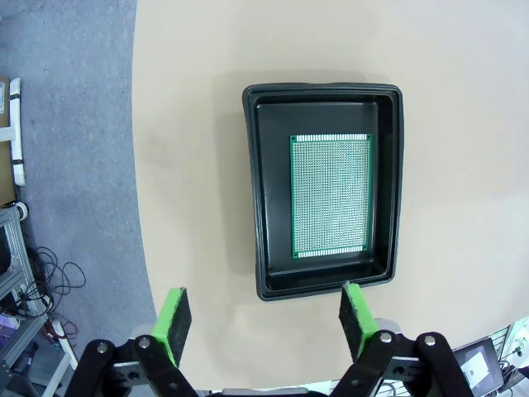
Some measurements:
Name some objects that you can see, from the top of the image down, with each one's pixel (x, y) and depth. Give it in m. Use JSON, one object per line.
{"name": "black plastic tray", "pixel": [274, 112], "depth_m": 0.254}
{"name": "green perforated circuit board", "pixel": [331, 174], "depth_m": 0.276}
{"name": "white tube", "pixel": [18, 174], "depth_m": 1.000}
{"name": "black cable", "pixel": [45, 263], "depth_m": 1.155}
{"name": "white tube", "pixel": [57, 326], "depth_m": 1.225}

